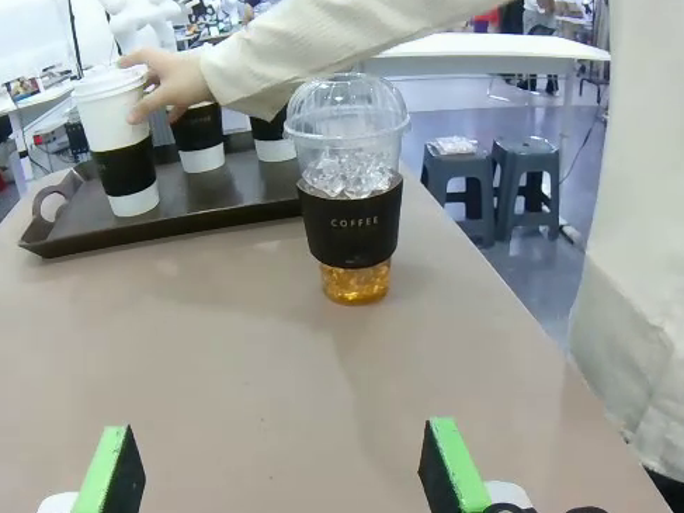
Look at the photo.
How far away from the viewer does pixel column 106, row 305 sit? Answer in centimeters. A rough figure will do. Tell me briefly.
Along the camera's viewing axis, pixel column 106, row 305 is 43 cm out.
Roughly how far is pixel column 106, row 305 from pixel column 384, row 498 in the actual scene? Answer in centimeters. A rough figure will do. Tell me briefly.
Pixel column 106, row 305 and pixel column 384, row 498 sit about 31 cm from each other.
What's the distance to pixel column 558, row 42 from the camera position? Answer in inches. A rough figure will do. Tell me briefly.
The distance between the lens and pixel column 558, row 42 is 81 in.
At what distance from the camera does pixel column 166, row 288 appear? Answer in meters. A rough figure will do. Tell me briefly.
Pixel column 166, row 288 is at a depth of 0.45 m.
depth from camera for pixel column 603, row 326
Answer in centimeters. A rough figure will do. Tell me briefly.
From where the picture was taken, pixel column 603, row 326 is about 39 cm away.
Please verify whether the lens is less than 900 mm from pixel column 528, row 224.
no
